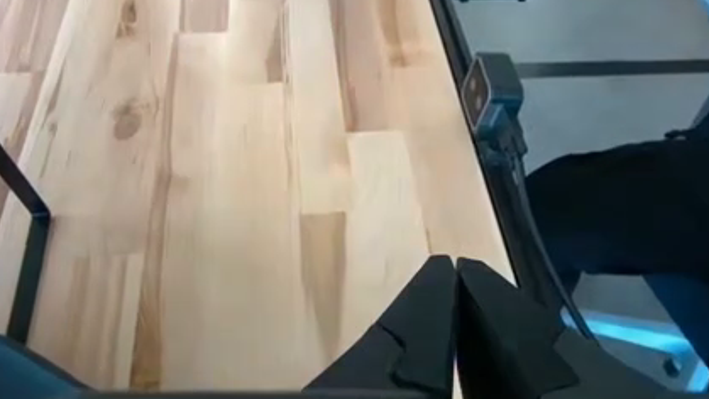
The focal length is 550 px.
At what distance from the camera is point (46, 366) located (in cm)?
29.5

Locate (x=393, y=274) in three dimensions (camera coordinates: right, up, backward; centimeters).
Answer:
(2.6, -4.7, -34.7)

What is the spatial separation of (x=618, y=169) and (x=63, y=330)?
54.7 cm

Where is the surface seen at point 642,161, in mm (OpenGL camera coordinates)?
(329, 43, -593)

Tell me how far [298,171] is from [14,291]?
0.181 metres

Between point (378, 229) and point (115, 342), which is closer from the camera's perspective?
point (115, 342)

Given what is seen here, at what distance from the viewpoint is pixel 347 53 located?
46.6cm

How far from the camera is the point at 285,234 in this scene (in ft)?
1.189

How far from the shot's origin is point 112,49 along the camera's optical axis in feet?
1.502

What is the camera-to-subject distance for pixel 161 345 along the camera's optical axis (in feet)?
1.048

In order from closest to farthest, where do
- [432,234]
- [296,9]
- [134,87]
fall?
1. [432,234]
2. [134,87]
3. [296,9]

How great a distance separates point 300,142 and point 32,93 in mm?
202

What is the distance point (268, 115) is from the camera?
1.383ft

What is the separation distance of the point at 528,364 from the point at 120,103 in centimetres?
42.0

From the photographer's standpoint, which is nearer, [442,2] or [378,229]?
[378,229]

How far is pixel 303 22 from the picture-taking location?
0.488 m

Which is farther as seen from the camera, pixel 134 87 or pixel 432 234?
pixel 134 87

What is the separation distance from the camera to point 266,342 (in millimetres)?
321

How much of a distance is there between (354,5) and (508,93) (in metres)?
0.198

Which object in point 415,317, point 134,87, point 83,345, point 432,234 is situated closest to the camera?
point 415,317

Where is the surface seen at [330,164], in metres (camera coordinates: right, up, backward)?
(-0.016, 0.025, -0.396)

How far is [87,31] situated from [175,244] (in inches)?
8.98

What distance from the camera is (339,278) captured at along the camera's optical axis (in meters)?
0.345
